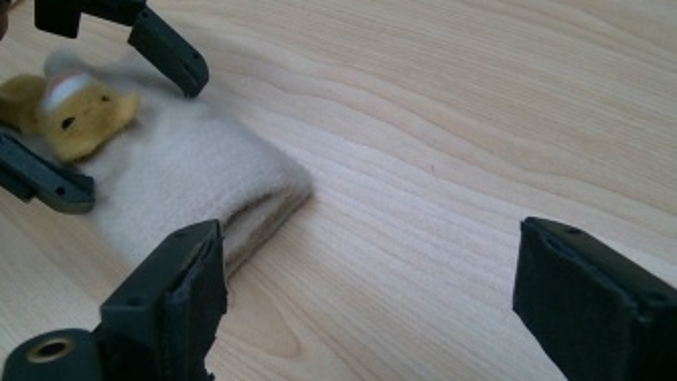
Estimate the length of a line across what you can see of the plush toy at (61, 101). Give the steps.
Physical span ≈ 3.0 cm
Edges: (45, 138), (75, 71)
Span in the image = sqrt((75 - 45)^2 + (138 - 71)^2) = 73 px
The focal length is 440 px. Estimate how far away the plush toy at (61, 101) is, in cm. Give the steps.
Distance from the camera = focal length * physical span / span in the image = 440 * 3.0 / 73 = 18.1 cm
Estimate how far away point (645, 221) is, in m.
0.180
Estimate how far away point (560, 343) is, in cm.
8.3
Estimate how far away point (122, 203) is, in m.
0.176
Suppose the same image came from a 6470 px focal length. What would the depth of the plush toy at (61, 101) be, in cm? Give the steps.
Distance from the camera = focal length * physical span / span in the image = 6470 * 3.0 / 73 = 265.9 cm
